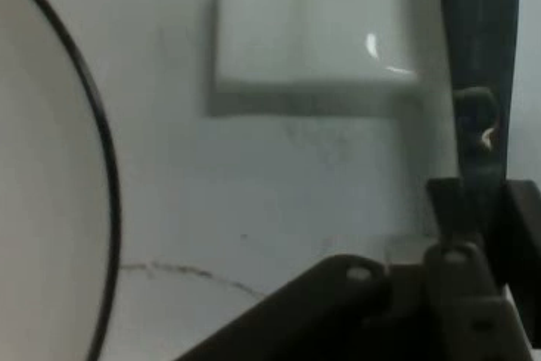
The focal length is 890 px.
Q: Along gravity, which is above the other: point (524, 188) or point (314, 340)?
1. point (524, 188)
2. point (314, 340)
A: 2
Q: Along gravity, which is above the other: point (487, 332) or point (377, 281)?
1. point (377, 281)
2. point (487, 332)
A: 2
